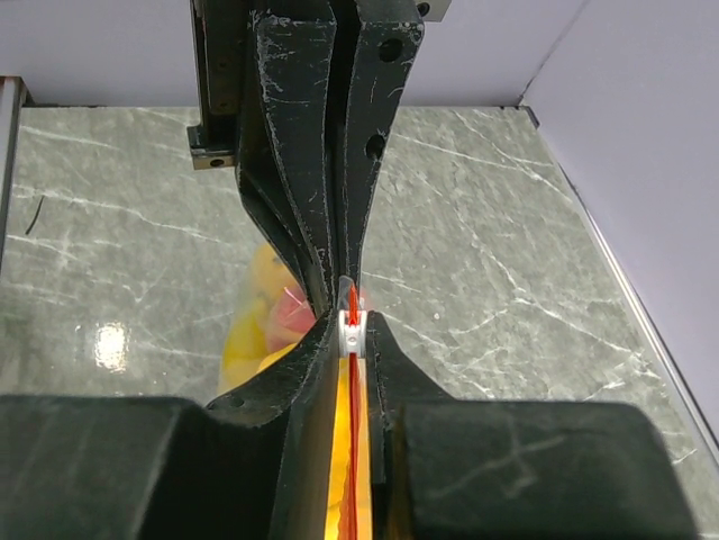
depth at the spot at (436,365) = 48.4 cm
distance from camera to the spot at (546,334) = 53.6 cm
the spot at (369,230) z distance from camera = 54.4 cm
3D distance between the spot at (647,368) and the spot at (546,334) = 14.2 cm
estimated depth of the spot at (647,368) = 54.9 cm
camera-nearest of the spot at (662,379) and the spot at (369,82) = The spot at (369,82)
